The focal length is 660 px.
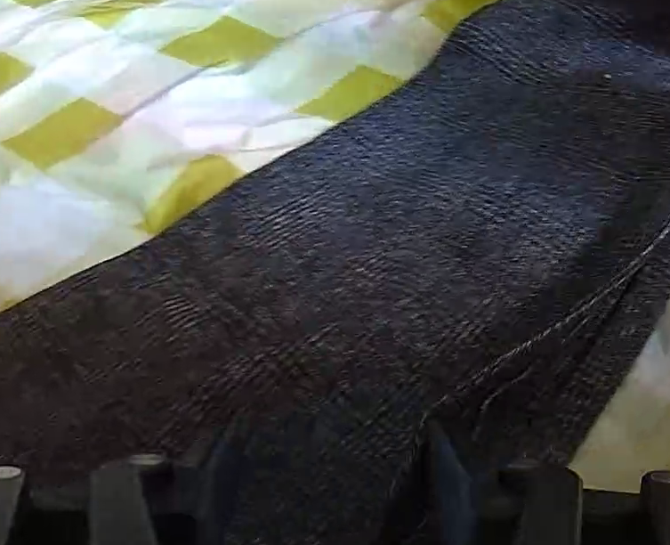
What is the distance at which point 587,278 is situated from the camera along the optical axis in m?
0.22

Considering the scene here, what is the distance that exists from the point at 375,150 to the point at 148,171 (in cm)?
10.1

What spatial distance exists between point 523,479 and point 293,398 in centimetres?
11.1

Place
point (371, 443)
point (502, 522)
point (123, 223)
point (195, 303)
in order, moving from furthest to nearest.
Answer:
1. point (123, 223)
2. point (195, 303)
3. point (371, 443)
4. point (502, 522)

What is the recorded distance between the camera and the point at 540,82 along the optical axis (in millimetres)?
310

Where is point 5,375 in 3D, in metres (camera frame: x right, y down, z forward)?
(-0.113, 0.035, 0.207)

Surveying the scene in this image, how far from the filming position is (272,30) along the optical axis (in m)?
0.39

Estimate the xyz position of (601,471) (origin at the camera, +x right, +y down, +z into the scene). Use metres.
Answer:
(0.081, 0.060, 0.184)

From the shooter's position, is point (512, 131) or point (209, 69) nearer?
point (512, 131)

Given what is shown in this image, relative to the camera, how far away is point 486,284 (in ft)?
0.74

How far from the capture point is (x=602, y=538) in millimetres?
90

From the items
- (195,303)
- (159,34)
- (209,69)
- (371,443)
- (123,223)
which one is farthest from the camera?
(159,34)

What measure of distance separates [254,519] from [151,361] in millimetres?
66

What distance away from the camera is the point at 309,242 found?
0.25 metres

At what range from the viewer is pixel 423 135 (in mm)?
293

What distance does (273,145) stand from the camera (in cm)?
29.6

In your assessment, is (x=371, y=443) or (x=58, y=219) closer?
(x=371, y=443)

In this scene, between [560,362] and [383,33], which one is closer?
[560,362]

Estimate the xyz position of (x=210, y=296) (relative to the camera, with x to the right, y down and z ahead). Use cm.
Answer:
(-4.3, 0.8, 23.0)

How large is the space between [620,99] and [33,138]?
0.30 meters

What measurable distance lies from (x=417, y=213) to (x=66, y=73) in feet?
0.82

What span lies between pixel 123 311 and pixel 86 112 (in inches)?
6.36

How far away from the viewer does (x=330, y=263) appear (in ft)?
0.78
